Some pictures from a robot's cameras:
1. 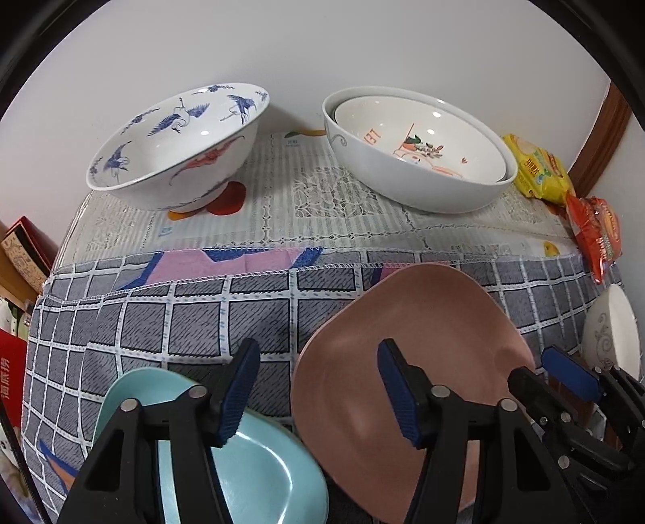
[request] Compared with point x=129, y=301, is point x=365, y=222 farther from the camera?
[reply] Yes
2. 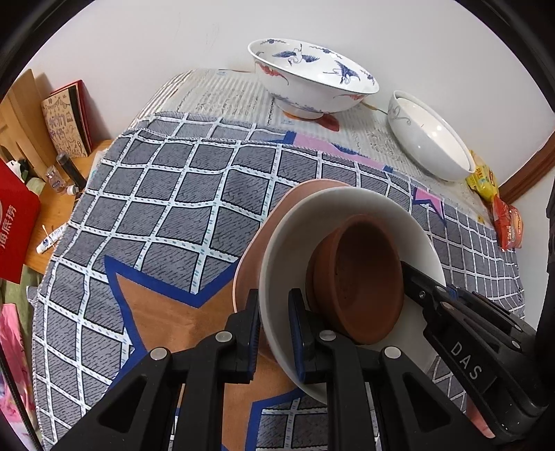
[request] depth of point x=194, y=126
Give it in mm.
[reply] 207 millimeters
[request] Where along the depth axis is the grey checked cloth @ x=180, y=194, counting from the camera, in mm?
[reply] 167 millimeters
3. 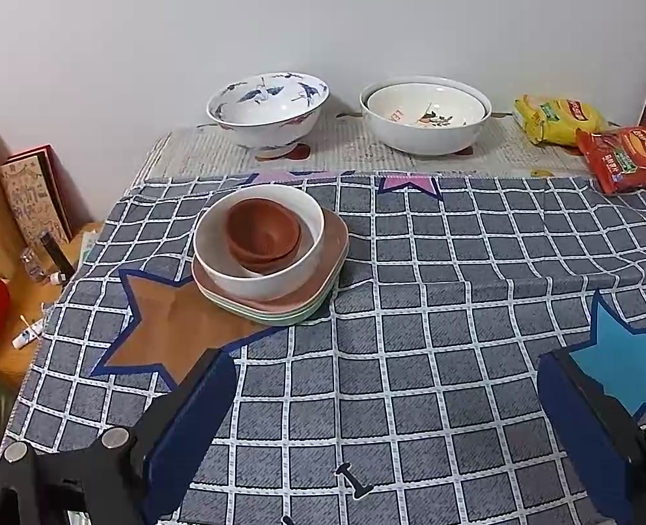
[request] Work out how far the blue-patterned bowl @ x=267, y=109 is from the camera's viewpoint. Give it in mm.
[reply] 618 millimeters
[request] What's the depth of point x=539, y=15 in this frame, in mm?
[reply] 513 millimeters
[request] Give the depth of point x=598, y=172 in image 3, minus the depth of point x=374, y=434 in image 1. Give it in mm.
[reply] 338 millimeters
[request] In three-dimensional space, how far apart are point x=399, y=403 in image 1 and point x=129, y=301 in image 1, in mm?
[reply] 184 millimeters
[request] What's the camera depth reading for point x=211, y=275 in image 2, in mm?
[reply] 143 millimeters
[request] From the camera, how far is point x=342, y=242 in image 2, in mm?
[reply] 122 millimeters
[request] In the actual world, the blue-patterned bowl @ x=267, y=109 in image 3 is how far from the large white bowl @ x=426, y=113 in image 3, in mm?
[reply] 261 millimeters
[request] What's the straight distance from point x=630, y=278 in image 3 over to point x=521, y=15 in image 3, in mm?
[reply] 474 millimeters
